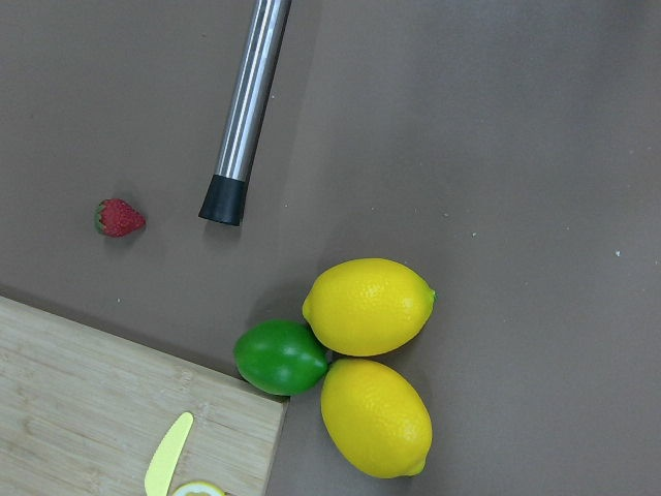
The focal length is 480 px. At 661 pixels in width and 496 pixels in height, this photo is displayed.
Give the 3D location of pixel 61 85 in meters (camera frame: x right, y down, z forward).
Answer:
(-0.240, -0.143, 0.422)

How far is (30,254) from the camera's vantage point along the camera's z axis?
1.417 feet

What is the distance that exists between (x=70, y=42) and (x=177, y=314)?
0.846 ft

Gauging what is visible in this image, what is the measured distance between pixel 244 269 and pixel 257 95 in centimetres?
13.7

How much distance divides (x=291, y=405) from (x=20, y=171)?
323mm

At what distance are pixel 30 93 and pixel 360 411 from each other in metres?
0.399

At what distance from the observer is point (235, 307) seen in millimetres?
391

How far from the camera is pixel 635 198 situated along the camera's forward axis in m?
0.329

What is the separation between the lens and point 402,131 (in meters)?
0.361

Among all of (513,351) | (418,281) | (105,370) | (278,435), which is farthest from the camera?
(105,370)

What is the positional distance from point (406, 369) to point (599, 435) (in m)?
0.141

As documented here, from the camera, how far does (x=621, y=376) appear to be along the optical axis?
33.3 centimetres

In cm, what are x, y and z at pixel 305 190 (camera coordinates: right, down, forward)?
(-2.1, -4.4, 37.8)

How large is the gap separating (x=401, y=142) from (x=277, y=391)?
0.674 feet

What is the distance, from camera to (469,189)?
1.155 ft

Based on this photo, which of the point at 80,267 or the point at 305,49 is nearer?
the point at 305,49

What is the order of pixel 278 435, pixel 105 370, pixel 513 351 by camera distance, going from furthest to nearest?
pixel 105 370 > pixel 278 435 > pixel 513 351

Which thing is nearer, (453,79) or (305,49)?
(453,79)

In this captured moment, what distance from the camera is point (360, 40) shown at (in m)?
0.366

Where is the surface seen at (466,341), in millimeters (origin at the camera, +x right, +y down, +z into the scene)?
(100, 70, 354)

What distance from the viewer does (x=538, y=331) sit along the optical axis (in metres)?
0.344

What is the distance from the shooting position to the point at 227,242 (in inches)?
15.42

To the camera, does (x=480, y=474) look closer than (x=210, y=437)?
Yes
